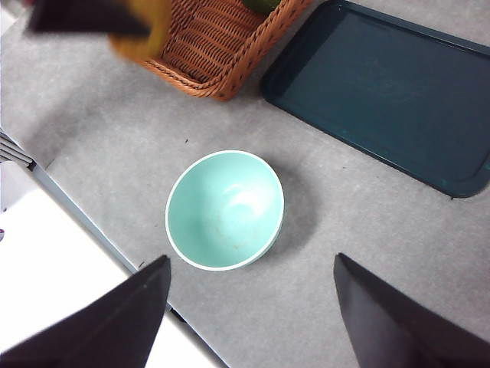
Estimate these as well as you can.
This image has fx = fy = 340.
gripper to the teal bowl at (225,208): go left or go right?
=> left
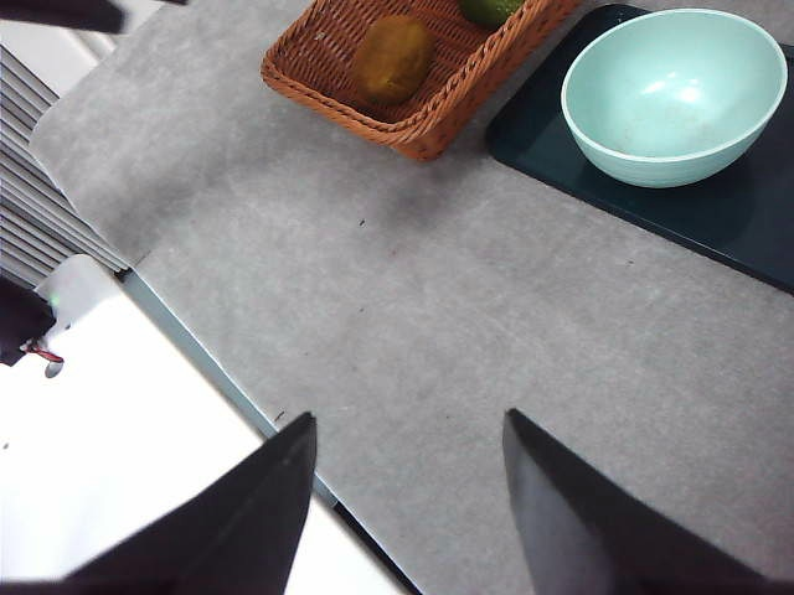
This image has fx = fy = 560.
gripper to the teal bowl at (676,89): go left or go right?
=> right
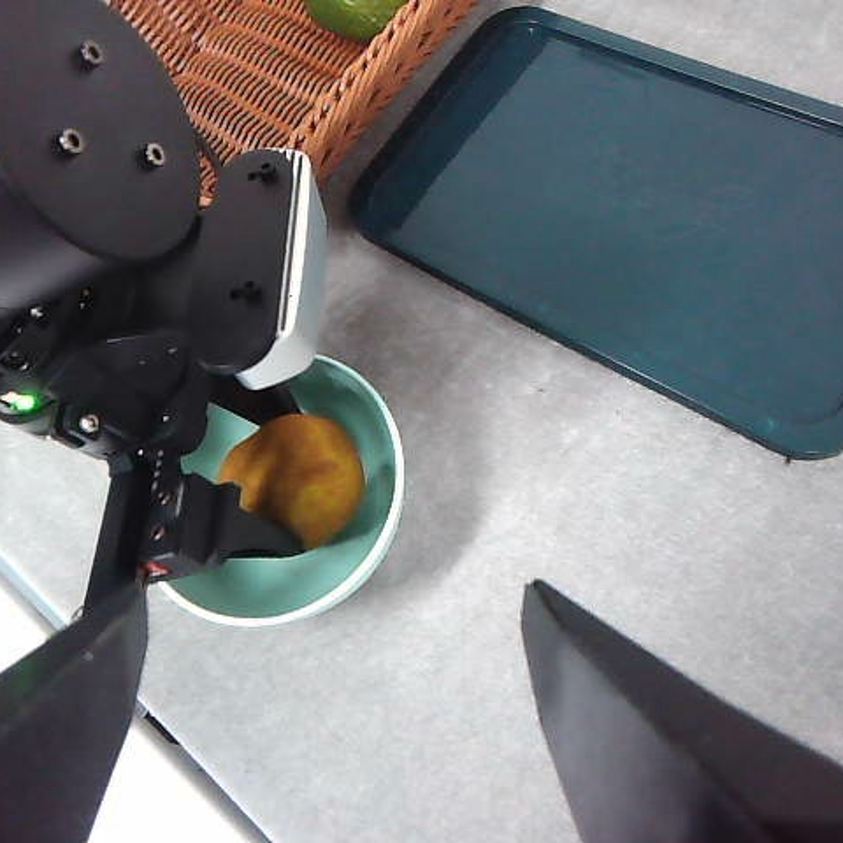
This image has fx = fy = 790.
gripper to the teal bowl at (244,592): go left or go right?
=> left
